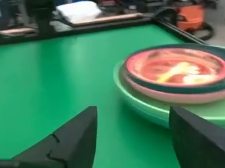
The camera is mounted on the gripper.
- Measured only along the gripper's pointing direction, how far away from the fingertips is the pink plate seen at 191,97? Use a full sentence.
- The pink plate seen at 191,97 lies ahead of the gripper tips, along the gripper axis, by 16.2 cm.
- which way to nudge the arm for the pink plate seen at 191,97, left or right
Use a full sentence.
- The pink plate seen at 191,97 lies to the gripper's right.
